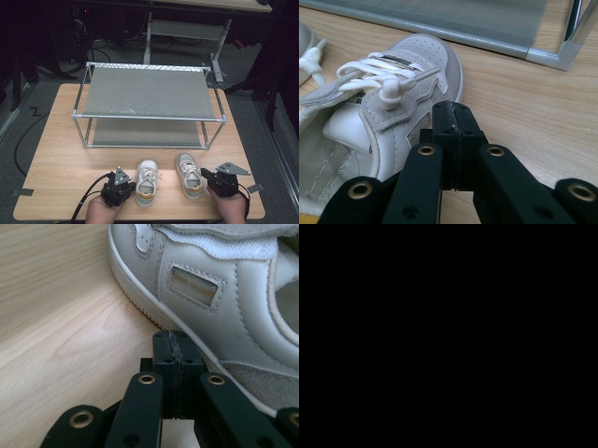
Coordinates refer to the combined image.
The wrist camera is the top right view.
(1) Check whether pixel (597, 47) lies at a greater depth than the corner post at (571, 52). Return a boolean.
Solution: true
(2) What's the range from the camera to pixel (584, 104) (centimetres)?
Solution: That's 16.0 centimetres.
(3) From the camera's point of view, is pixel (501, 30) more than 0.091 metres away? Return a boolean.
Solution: true
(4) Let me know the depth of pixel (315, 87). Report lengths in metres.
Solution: It's roughly 0.176 metres from the lens.
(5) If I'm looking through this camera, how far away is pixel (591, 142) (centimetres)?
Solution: I'd say 14.3 centimetres.
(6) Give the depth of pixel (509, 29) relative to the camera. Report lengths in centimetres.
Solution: 21.1 centimetres, roughly.
